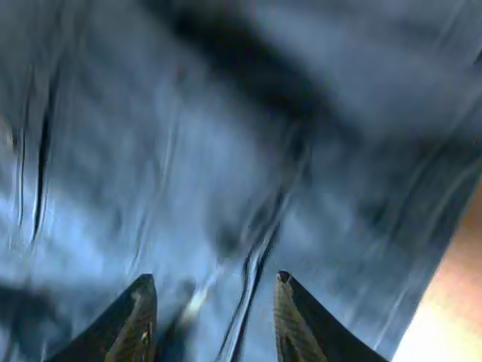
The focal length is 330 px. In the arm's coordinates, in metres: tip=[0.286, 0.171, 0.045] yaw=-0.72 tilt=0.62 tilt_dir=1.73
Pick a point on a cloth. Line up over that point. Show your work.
Cloth: at (208, 144)
Going straight down, the gripper lands at: (275, 252)
Offset right in the picture ≈ -0.033 m
Offset up in the picture ≈ 0.048 m
Picture right, in the arm's axes = (cos(yaw), sin(yaw)) = (cos(-0.72), sin(-0.72)) = (0.752, -0.659)
Picture up, in the arm's axes = (-sin(yaw), cos(yaw)) = (0.659, 0.752)
Move = offset right · picture right + offset up · picture up = -0.033 · (0.752, -0.659) + 0.048 · (0.659, 0.752) = (0.007, 0.058) m
New position = tip + move = (0.286, 0.171) + (0.007, 0.058) = (0.293, 0.229) m
Length of the move = √(0.007² + 0.058²) = 0.058 m
Lined up to begin with (within 0.02 m)? 0.058 ≥ 0.02, so no
